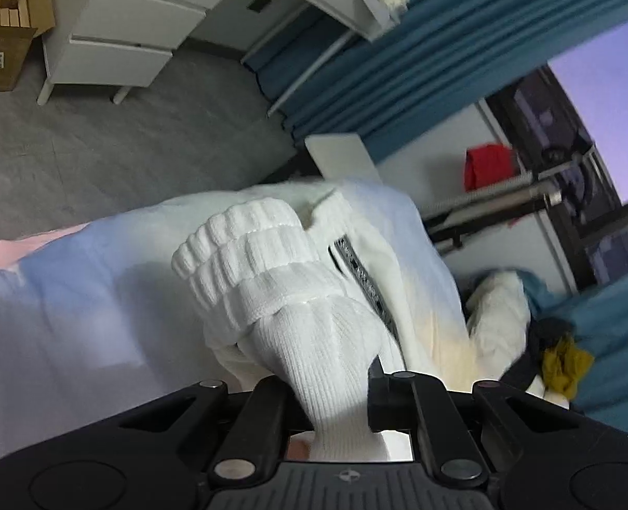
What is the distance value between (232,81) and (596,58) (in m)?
1.90

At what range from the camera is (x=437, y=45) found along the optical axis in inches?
64.39

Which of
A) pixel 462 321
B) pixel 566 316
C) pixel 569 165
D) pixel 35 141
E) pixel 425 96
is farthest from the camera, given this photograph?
pixel 425 96

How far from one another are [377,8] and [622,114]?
1318mm

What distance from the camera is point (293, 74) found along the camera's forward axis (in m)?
1.95

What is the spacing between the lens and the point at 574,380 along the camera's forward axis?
1.23m

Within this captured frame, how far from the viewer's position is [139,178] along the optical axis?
3.934ft

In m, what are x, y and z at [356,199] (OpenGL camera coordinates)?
(0.065, 0.087, -0.608)

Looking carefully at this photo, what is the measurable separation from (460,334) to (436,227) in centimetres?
49.5

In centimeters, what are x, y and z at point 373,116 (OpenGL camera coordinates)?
(28.5, 69.2, -185.4)

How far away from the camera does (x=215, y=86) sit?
173.9cm

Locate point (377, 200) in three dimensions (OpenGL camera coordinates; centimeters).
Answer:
(11.2, 9.6, -68.1)

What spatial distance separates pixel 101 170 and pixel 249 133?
0.85 meters

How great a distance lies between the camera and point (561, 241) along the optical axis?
1.59 metres

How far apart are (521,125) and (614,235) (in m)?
0.74

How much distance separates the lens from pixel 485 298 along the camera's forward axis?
1.31 metres

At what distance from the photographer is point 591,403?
4.851 feet

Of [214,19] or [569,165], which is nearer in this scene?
[569,165]

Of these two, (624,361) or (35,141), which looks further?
(624,361)

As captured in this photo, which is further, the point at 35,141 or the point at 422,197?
the point at 422,197

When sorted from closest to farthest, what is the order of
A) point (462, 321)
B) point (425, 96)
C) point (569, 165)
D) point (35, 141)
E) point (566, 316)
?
1. point (462, 321)
2. point (35, 141)
3. point (569, 165)
4. point (566, 316)
5. point (425, 96)

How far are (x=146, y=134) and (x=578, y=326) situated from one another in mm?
1949

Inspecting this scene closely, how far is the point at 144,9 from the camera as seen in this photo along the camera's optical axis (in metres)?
0.88
